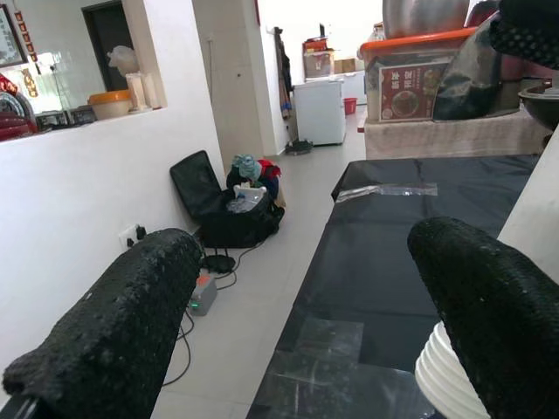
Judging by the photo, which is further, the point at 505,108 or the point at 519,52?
the point at 505,108

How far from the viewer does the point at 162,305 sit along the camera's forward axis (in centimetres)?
7.6

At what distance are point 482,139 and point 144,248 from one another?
4.050ft

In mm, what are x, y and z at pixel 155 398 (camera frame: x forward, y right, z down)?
(72, -26, 39)

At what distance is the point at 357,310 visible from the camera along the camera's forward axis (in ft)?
1.037

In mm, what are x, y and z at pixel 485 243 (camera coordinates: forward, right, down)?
(76, 44, 8)

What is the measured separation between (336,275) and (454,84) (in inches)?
38.11

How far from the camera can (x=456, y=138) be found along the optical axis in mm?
1123

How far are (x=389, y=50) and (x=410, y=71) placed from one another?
9.2 centimetres

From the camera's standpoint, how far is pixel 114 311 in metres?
0.062

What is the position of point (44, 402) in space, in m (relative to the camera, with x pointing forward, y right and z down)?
(0.051, -0.034, 0.028)

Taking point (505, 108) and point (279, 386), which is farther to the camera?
point (505, 108)

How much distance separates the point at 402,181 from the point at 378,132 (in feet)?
1.960

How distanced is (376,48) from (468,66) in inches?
11.05

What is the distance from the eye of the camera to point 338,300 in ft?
1.092

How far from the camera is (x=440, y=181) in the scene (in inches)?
23.85

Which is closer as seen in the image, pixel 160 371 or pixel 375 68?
pixel 160 371

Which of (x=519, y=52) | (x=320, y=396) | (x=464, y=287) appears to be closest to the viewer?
(x=464, y=287)

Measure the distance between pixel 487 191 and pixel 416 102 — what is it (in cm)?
69.6

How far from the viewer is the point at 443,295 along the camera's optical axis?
85 millimetres

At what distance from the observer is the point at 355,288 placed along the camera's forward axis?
1.139 ft

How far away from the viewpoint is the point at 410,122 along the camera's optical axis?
1.161m

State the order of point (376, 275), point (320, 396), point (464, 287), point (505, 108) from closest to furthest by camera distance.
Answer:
1. point (464, 287)
2. point (320, 396)
3. point (376, 275)
4. point (505, 108)
